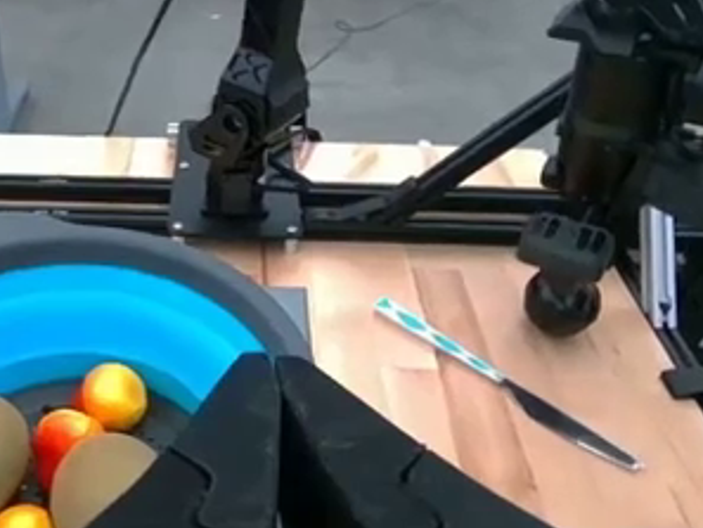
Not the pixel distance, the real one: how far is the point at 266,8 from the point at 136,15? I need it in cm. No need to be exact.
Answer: Approx. 282 cm
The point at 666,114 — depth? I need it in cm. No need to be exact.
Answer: Approx. 53 cm
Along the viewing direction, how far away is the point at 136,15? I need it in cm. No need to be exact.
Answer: Approx. 316 cm
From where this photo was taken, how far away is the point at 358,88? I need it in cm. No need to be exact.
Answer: Approx. 284 cm
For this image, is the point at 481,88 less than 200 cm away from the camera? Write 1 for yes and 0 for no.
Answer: 0
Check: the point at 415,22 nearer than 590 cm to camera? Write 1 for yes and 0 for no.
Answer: 1
